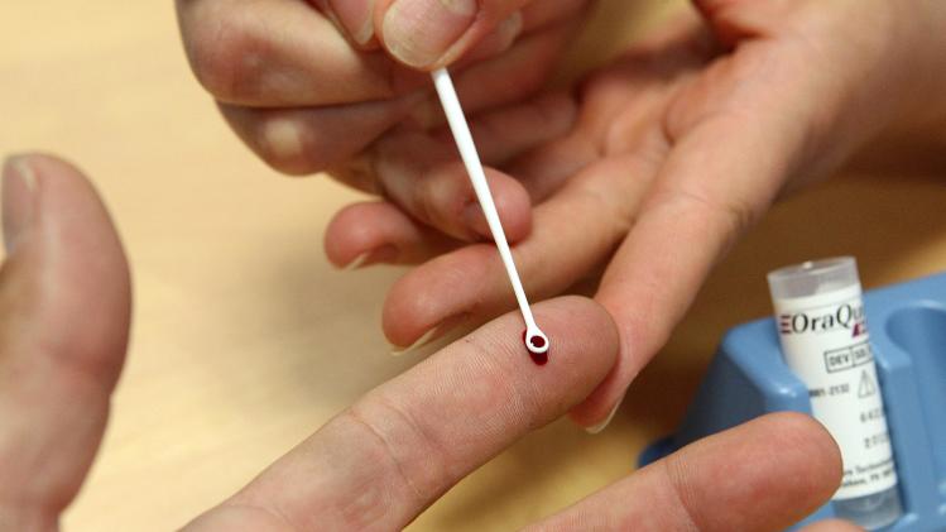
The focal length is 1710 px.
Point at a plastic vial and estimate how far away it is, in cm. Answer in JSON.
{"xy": [839, 380], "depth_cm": 31.3}
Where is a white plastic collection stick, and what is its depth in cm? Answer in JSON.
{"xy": [488, 202], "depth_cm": 30.4}
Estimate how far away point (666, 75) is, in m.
0.40
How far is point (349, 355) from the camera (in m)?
0.37
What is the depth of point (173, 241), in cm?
41.5
